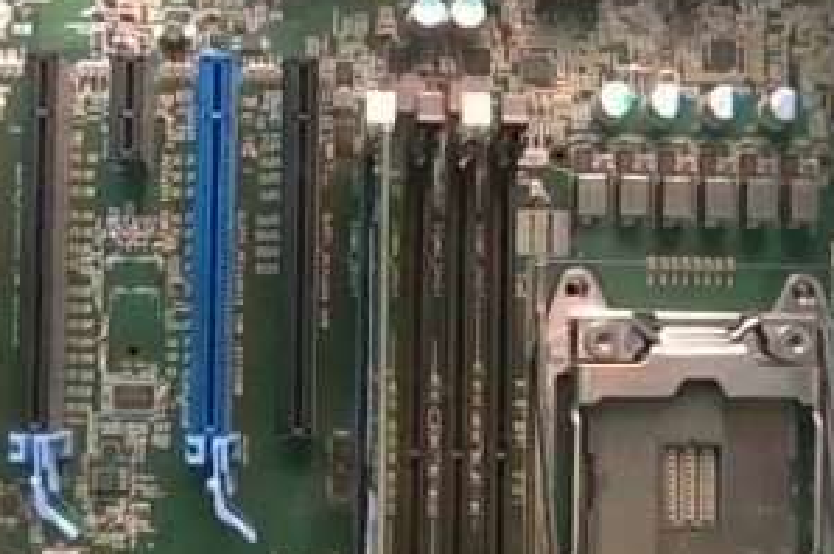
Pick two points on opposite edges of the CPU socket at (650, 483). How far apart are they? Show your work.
Physical size ≈ 7.1 cm
Endpoints: (539, 482), (824, 485)
Apparent size = √((824 - 539)² + (485 - 482)²) = 285 px
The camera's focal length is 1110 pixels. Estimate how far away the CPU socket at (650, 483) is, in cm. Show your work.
Depth = focal length × physical size / apparent size = 1110 × 7.1 / 285 = 27.7 cm
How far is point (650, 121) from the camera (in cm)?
27.1
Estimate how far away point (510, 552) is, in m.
0.265
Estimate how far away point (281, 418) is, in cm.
26.3
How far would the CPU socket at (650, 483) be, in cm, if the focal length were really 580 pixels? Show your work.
Depth = focal length × physical size / apparent size = 580 × 7.1 / 285 = 14.4 cm
